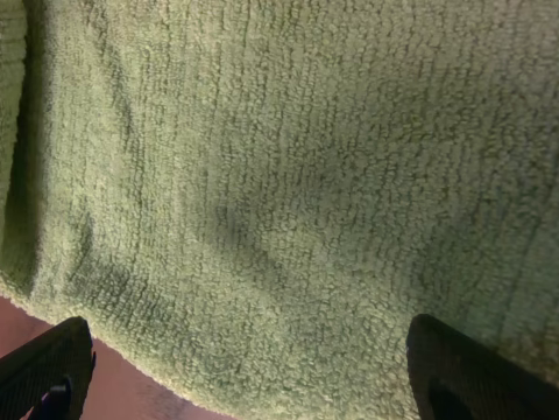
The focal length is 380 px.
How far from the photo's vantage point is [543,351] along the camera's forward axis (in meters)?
0.089

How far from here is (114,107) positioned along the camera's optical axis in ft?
0.421

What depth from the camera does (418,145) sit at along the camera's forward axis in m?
0.095

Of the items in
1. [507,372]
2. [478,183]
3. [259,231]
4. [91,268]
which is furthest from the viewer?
[91,268]

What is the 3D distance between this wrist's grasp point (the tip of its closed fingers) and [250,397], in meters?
0.030

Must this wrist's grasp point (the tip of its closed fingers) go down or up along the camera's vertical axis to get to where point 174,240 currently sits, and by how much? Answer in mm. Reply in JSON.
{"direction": "up", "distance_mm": 24}

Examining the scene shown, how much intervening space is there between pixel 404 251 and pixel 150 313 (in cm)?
8.6

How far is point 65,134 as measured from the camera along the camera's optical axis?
0.455ft

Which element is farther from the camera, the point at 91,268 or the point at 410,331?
the point at 91,268

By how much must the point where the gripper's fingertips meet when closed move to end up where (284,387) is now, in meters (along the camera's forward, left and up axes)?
(0.017, -0.011, -0.017)

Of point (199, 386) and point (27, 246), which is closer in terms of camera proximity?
point (199, 386)

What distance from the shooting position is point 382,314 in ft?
0.336

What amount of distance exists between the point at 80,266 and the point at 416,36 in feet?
0.444

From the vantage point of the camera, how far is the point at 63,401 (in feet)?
0.260

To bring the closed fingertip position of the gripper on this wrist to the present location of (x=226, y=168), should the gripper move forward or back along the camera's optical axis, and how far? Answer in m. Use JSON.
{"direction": "forward", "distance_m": 0.020}

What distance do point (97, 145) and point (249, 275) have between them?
0.075 m

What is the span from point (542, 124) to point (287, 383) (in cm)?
9.1

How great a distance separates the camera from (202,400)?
119 millimetres

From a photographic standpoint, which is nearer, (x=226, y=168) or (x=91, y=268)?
(x=226, y=168)

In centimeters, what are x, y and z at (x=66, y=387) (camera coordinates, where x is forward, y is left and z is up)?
(8.0, 4.7, -4.0)

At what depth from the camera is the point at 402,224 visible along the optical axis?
0.099 meters

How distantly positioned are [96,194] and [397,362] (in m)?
0.114

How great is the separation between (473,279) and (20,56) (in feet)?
0.559

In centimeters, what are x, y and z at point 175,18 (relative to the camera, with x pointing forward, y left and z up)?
(11.6, 3.3, 6.1)

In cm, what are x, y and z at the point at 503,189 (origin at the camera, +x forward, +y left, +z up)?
(9.0, -5.0, 0.5)

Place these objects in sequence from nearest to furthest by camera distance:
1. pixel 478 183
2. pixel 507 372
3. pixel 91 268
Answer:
1. pixel 507 372
2. pixel 478 183
3. pixel 91 268

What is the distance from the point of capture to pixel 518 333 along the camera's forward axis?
91 millimetres
